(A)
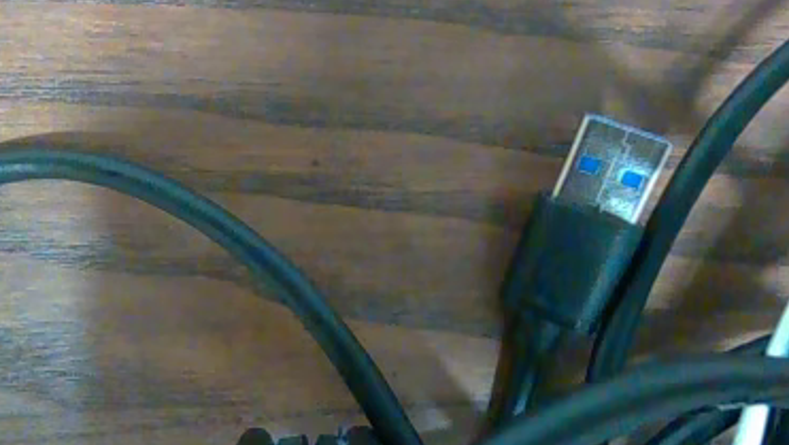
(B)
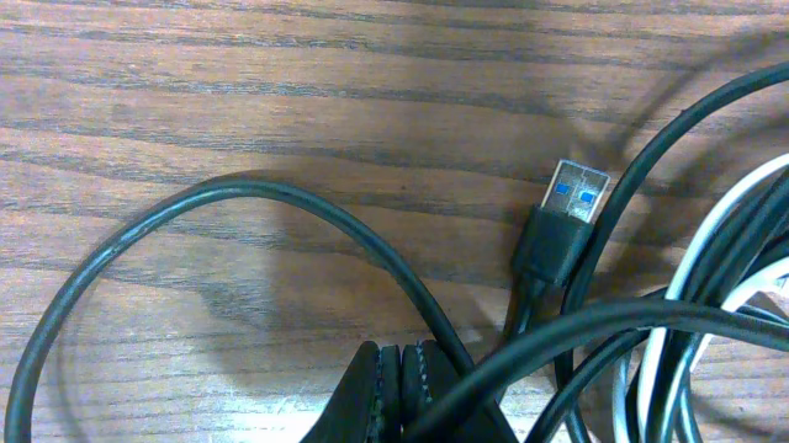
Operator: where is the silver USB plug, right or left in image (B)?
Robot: right
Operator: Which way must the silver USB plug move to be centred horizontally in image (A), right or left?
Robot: left
